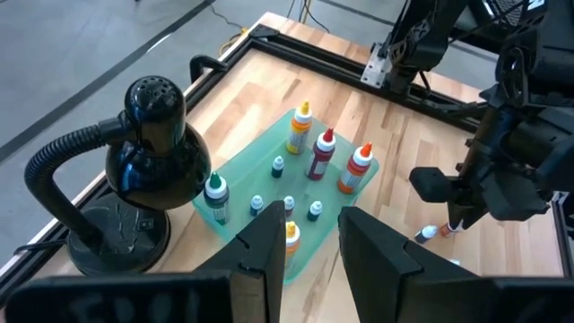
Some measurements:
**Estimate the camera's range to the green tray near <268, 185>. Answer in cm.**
Maybe 50 cm.

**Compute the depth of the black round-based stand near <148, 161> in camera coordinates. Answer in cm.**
33 cm from the camera.

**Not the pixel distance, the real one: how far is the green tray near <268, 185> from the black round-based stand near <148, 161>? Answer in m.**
Approximately 0.22 m.

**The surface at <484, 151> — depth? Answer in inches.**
15 in, roughly.

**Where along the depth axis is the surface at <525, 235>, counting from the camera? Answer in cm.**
Approximately 51 cm.

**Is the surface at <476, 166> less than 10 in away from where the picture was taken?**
nope

